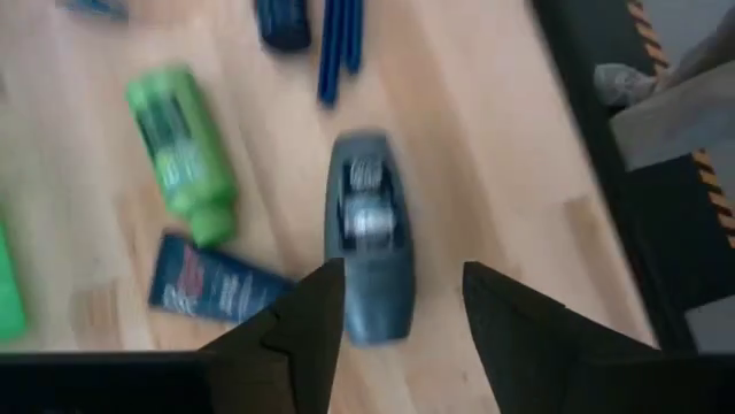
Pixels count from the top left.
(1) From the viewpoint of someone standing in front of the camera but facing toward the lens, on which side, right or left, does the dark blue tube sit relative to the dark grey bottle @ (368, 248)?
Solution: Right
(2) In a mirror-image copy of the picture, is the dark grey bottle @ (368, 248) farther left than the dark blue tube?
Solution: Yes
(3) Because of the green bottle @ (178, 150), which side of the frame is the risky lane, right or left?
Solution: Left
